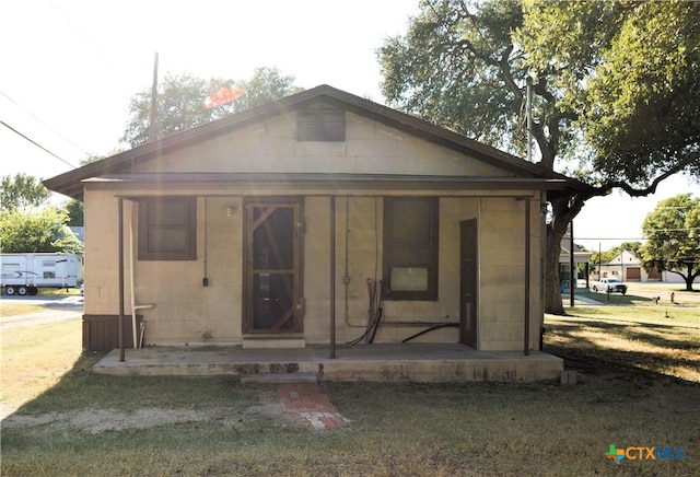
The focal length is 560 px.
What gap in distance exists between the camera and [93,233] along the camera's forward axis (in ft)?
28.1

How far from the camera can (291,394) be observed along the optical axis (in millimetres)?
6668

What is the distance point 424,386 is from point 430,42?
1419cm

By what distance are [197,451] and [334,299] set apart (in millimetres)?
3423

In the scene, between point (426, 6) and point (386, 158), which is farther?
point (426, 6)

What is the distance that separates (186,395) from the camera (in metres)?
6.46

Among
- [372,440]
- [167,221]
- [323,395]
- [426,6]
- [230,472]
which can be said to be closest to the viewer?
[230,472]

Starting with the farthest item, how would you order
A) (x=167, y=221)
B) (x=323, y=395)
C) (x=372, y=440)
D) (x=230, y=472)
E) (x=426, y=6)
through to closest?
1. (x=426, y=6)
2. (x=167, y=221)
3. (x=323, y=395)
4. (x=372, y=440)
5. (x=230, y=472)

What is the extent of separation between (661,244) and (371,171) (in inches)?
2402

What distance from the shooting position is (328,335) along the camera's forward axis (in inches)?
352

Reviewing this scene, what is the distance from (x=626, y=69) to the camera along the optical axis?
841 cm

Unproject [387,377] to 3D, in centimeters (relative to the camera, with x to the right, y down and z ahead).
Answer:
(50, 186, 750)

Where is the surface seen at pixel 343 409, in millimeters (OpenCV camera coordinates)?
(-65, 1848, 6055)

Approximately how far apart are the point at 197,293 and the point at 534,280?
5.24m

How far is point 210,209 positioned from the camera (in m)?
8.90

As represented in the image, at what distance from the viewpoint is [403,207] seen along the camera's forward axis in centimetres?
917

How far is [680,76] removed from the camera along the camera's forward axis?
26.7ft

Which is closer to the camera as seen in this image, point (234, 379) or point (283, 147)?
point (234, 379)

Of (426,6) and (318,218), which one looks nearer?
(318,218)

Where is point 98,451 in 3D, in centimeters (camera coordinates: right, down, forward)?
(-202, 171, 451)

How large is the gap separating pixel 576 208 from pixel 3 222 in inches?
1323

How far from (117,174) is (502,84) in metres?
13.9

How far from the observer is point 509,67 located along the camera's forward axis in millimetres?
18312
